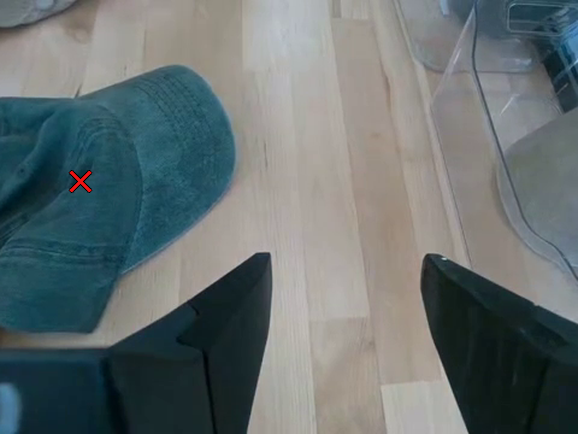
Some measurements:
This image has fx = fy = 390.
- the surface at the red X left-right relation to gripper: left
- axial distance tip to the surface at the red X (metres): 0.164
